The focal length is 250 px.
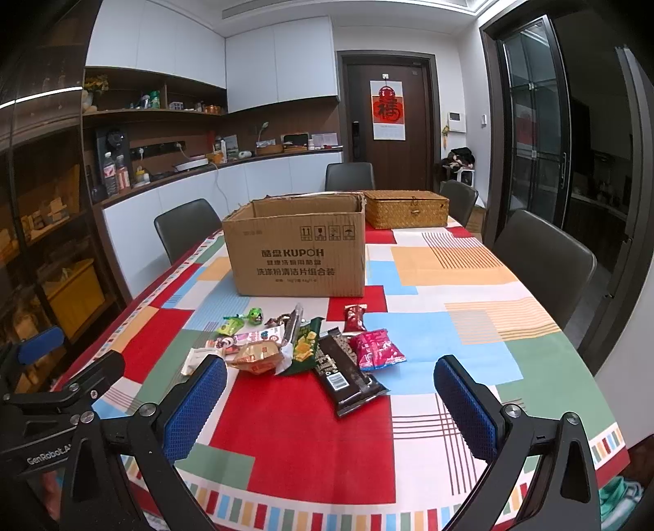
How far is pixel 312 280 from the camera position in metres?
0.41

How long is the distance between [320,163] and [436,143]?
1.17 metres

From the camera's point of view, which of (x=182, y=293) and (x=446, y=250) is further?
(x=446, y=250)

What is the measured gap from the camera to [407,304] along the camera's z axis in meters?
0.40

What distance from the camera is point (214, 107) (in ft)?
5.75

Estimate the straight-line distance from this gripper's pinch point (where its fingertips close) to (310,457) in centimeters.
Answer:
14.7

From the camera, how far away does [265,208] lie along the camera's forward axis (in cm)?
50.2

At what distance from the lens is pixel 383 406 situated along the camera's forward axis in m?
0.24

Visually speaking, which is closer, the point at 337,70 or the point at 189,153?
the point at 337,70

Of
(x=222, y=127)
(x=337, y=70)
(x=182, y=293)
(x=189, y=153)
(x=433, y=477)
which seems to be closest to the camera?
(x=433, y=477)

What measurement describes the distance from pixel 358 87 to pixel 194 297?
2562mm

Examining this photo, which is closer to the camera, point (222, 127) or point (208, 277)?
point (208, 277)

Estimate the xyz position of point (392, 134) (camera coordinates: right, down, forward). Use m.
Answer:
(0.624, -1.492, 2.201)

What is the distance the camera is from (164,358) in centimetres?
31.2

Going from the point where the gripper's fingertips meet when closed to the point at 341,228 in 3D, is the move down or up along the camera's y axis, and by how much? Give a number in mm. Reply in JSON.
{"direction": "up", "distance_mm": 113}

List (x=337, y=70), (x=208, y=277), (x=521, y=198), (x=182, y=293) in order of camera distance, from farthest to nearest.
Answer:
(x=337, y=70)
(x=521, y=198)
(x=208, y=277)
(x=182, y=293)

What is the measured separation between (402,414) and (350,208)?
1.253 feet

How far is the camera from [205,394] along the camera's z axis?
85 mm

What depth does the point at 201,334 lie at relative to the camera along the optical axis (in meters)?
0.36

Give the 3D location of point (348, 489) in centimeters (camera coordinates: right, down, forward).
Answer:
(1.6, 18.1, 16.5)

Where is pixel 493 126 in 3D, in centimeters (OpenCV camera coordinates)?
(126.0, -120.3, 137.7)

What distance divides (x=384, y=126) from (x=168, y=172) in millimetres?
2025

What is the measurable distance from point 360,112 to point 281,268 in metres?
2.43

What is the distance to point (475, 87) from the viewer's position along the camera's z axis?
144.2cm

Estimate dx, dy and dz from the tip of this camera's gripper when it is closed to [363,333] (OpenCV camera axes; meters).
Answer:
(0.040, 0.029, 0.183)

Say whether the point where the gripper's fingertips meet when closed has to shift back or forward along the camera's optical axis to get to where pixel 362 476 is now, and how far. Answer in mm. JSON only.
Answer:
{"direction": "forward", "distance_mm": 46}

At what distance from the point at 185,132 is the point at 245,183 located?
76.1cm
